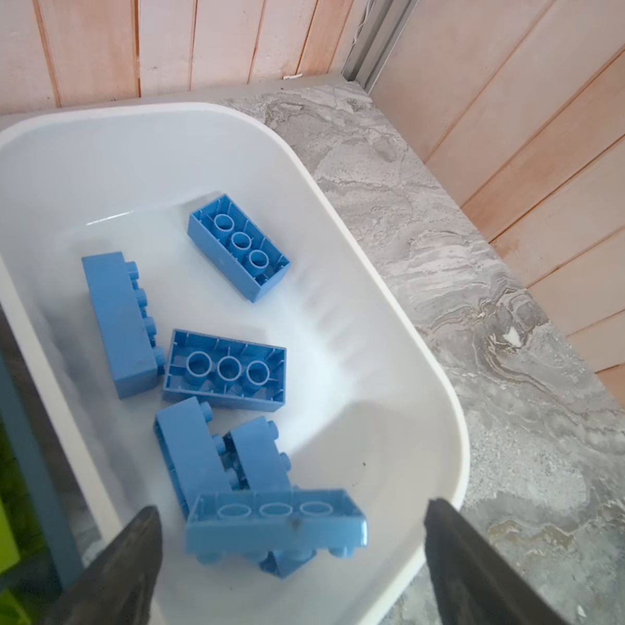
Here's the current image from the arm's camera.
[request] How far off is the blue brick at pixel (226, 235) from the hand's fingertips (millimeters)?
[reply] 163 mm
[request] teleop check: sideways distance from claw to the white tub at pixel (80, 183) (millimeters)?
[reply] left by 112 mm
[request] From the wrist camera's point of view, how high or low is the white tub relative to the gripper's aim (millimeters)?
[reply] up by 64 mm
